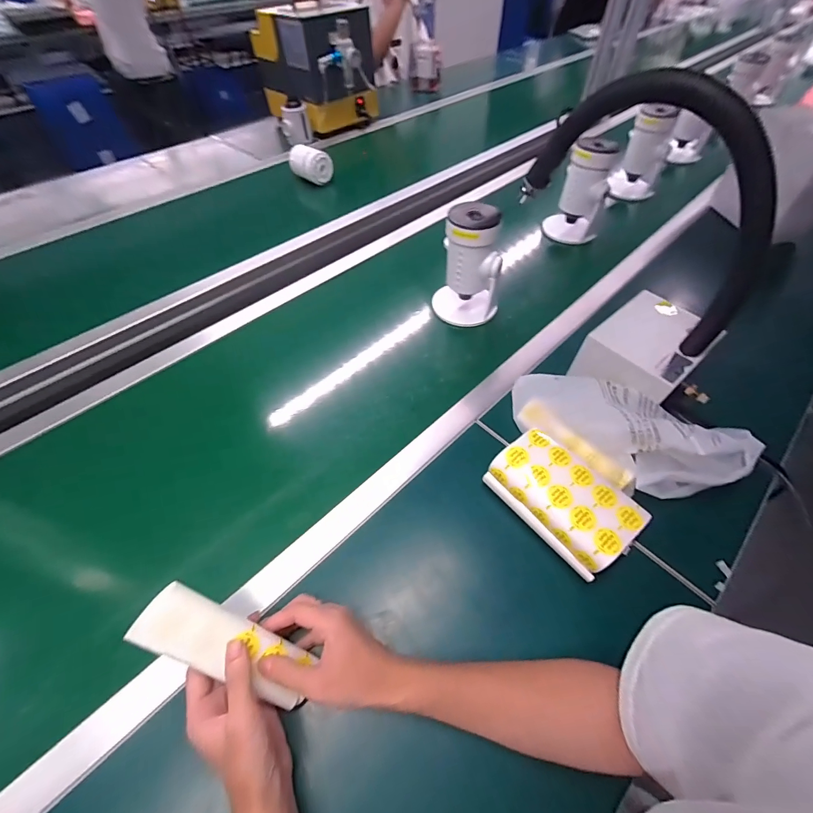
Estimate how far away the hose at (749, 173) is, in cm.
44.4
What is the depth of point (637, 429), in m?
0.446
